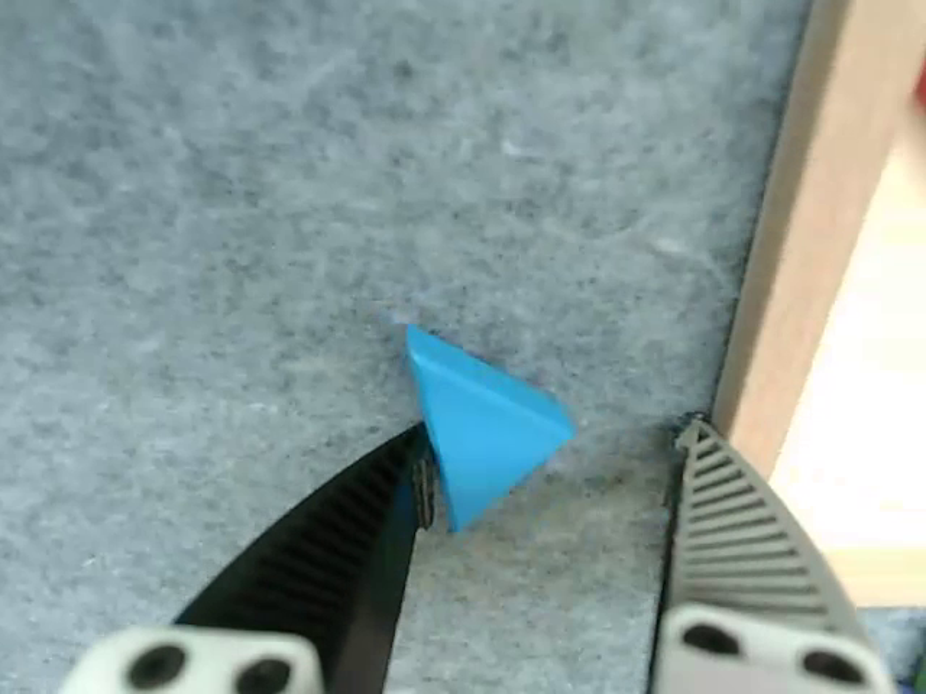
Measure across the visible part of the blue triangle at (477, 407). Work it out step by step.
Real size ≈ 2.1 cm
Edge pixels: (424, 423), (541, 390)
Size in the image = √((541 − 424)² + (423 − 390)²) = 122 px
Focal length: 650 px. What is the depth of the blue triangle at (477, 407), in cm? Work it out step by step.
Depth = focal length × real size / size in the image = 650 × 2.1 / 122 = 11.2 cm
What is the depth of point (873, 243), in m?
0.10
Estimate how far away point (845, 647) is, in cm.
7.1
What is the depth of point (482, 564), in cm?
14.8
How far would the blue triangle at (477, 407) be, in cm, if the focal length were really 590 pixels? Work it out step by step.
Depth = focal length × real size / size in the image = 590 × 2.1 / 122 = 10.2 cm
